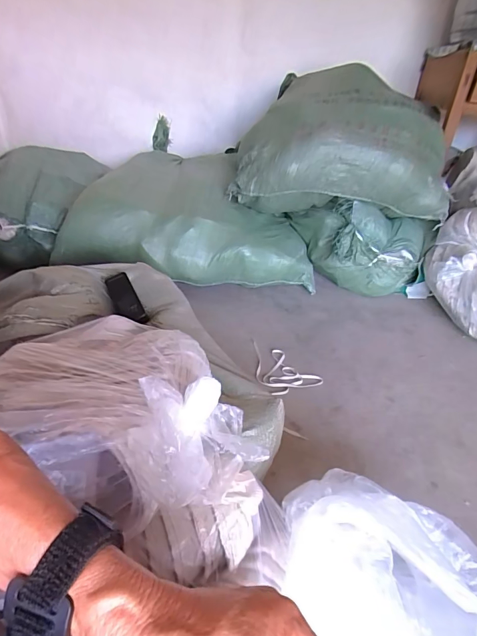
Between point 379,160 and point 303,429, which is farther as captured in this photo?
point 379,160

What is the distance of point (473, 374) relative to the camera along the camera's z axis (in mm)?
1067

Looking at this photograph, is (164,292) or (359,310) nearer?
(164,292)

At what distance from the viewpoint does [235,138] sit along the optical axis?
2.108 metres

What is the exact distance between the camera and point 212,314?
4.142ft

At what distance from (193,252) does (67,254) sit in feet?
1.525

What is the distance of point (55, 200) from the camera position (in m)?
1.446

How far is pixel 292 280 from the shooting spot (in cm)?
141.7

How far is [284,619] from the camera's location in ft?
0.583

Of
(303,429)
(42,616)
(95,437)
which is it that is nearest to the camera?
(42,616)

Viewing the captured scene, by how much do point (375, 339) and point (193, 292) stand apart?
0.643 metres

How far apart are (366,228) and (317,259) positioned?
20.7cm

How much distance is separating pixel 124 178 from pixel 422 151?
112.0 centimetres

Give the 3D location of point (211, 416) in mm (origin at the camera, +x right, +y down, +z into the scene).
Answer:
(-36, 130, 489)

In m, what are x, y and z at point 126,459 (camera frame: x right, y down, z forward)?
(-0.120, 0.151, 0.397)

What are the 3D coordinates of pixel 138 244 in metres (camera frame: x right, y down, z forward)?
(-0.337, -0.247, 1.255)

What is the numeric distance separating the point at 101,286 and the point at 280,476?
0.581 m

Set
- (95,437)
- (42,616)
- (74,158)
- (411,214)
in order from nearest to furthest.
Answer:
(42,616), (95,437), (411,214), (74,158)

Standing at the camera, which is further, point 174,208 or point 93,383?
point 174,208

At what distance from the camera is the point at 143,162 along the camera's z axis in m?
1.652

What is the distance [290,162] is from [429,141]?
454mm

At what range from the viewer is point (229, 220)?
137.1cm

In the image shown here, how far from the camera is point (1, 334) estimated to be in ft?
2.125
